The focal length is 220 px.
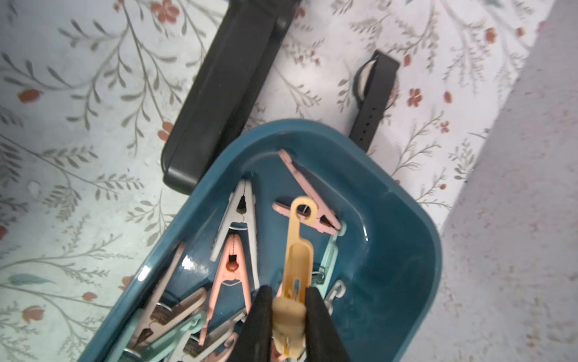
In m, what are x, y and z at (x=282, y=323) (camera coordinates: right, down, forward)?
(-0.002, 0.047, 0.078)

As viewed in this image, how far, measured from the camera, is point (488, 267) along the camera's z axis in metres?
0.24

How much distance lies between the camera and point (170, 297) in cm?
16.3

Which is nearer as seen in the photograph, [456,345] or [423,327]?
[456,345]

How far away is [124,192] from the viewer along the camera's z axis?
149 mm

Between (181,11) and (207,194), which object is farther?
(181,11)

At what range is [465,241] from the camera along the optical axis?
0.879ft

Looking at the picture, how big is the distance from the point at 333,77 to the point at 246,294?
0.17 meters

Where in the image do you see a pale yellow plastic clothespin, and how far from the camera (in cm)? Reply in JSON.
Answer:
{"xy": [298, 252], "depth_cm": 9.2}

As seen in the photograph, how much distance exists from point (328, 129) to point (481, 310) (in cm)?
26.3

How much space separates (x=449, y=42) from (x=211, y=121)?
9.00 inches

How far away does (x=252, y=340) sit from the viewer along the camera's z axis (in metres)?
0.07

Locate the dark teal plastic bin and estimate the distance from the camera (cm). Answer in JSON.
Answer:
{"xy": [401, 227], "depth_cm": 16.4}

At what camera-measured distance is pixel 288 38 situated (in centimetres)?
16.3

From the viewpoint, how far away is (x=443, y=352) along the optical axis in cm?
24.2

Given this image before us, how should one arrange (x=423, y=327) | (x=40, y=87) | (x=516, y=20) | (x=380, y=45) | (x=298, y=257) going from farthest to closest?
(x=423, y=327)
(x=516, y=20)
(x=380, y=45)
(x=40, y=87)
(x=298, y=257)

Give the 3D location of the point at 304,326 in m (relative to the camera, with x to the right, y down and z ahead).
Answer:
(0.005, 0.048, 0.078)

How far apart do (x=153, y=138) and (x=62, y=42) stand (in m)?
0.07

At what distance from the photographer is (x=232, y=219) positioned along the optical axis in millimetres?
154
